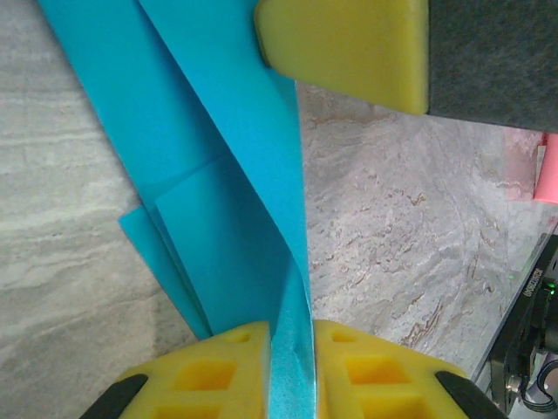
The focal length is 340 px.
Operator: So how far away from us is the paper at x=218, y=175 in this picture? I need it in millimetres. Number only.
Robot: 79
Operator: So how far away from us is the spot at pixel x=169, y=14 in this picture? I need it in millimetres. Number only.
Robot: 67
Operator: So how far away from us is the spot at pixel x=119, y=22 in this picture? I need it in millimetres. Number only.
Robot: 62
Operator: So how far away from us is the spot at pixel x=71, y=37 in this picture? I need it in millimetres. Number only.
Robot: 58
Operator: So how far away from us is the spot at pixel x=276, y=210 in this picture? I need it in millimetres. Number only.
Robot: 90
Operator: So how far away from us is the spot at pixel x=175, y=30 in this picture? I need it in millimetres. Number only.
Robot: 68
